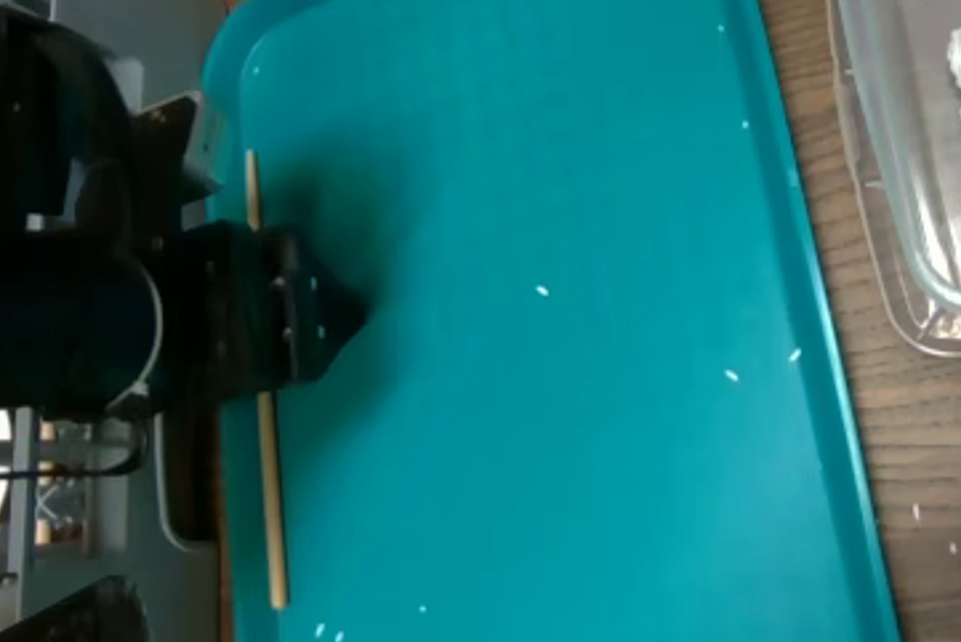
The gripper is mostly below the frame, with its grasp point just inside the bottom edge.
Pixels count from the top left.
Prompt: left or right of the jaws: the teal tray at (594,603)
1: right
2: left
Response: 1: right

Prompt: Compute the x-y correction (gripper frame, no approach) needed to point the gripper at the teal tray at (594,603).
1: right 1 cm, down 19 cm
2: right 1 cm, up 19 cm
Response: 1: right 1 cm, down 19 cm

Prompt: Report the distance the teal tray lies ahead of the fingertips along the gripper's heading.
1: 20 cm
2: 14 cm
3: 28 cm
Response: 1: 20 cm

